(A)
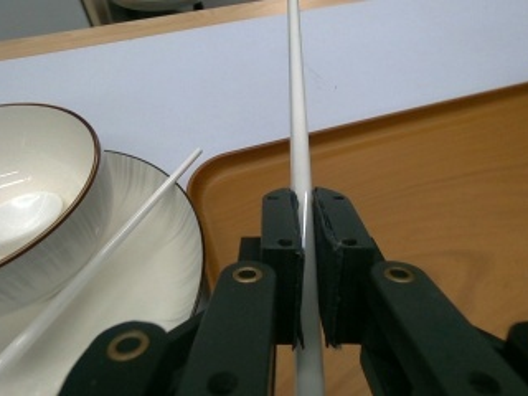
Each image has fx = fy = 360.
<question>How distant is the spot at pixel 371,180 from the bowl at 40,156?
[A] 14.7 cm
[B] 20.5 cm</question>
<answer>[B]</answer>
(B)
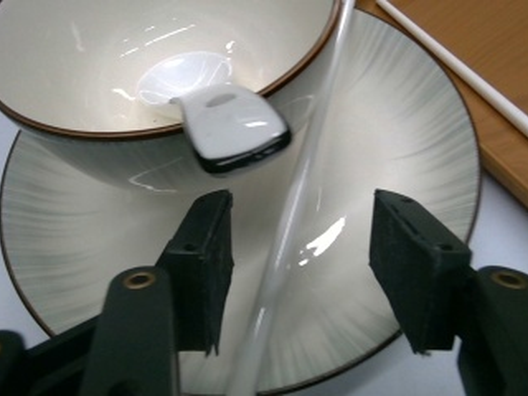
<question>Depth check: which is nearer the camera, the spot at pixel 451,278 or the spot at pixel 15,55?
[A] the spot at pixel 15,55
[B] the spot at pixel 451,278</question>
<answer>[B]</answer>
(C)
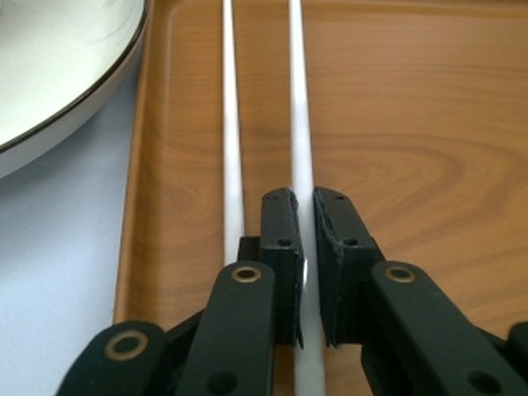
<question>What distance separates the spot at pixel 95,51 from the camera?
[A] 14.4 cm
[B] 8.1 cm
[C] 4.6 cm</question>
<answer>[A]</answer>
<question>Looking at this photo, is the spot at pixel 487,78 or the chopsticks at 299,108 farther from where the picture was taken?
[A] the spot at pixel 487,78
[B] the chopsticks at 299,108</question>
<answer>[A]</answer>
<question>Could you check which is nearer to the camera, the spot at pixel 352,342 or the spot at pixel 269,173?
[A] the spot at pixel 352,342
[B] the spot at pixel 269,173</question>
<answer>[A]</answer>
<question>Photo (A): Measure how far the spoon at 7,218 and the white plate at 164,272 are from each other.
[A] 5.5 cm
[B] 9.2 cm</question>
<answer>[B]</answer>
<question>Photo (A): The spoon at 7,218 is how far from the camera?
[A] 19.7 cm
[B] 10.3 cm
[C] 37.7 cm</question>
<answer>[A]</answer>
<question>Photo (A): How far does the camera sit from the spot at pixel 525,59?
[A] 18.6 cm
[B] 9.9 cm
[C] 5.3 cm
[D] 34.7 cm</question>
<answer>[D]</answer>
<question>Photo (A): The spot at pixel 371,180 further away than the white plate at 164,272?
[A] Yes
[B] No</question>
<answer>[A]</answer>
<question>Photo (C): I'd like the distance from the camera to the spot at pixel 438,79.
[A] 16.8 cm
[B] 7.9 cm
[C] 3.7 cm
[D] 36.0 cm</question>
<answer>[A]</answer>
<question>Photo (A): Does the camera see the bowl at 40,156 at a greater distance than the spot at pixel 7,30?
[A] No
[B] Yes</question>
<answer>[A]</answer>
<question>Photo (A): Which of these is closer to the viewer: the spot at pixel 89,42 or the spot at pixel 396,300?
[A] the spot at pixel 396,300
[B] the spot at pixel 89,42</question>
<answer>[A]</answer>
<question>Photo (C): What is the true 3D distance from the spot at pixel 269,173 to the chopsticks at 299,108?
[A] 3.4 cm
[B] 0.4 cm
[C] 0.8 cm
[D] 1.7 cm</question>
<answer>[A]</answer>
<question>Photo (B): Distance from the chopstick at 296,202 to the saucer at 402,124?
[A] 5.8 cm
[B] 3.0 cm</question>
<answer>[A]</answer>
